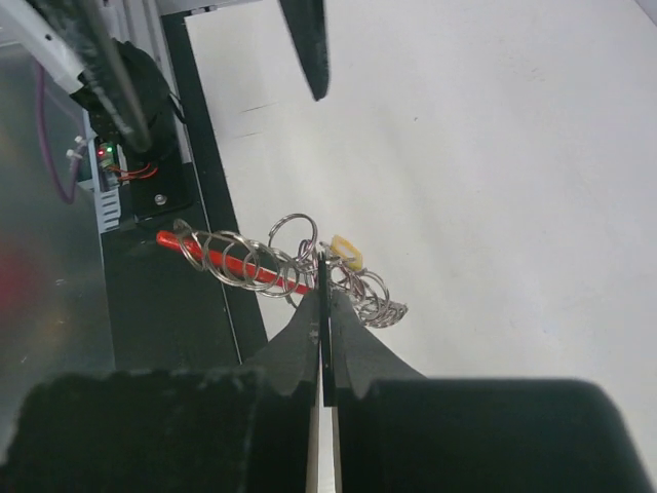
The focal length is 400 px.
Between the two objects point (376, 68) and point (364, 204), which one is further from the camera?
point (376, 68)

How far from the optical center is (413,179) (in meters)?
0.52

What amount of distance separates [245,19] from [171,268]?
0.42 meters

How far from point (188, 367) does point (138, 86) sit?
0.30 metres

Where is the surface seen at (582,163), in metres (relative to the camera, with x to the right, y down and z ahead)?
(0.337, -0.117, 0.528)

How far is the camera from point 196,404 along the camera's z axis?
32 mm

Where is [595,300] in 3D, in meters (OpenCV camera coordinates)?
(0.310, 0.057, 0.461)

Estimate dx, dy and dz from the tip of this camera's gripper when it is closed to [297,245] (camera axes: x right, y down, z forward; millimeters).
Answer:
(-38, -24, 335)

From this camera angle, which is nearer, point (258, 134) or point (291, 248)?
point (291, 248)

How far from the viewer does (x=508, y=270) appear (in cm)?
47.4

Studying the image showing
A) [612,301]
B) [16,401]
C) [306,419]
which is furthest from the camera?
[612,301]

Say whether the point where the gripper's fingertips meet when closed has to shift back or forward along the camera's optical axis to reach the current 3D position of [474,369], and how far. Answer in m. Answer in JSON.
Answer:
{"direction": "forward", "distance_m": 0.284}

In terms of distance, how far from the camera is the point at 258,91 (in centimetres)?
56.8

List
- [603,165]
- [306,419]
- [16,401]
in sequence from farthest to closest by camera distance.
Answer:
1. [603,165]
2. [16,401]
3. [306,419]

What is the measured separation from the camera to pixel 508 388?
0.03 m

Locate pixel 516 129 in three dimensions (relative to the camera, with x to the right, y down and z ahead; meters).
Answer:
(0.258, -0.168, 0.548)

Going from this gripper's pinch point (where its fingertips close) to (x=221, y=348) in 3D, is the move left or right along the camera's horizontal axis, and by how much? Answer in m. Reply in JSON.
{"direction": "left", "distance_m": 0.117}

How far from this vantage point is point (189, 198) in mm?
498

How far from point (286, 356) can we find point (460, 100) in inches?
22.47

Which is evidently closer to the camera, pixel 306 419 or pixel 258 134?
pixel 306 419

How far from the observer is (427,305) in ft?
1.50

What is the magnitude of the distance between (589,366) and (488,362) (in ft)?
0.37

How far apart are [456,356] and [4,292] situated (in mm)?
519

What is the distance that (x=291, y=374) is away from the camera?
7.4 centimetres

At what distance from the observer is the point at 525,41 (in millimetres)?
608

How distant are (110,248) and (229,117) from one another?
0.23m

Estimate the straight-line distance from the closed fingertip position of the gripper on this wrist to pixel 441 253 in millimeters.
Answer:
359
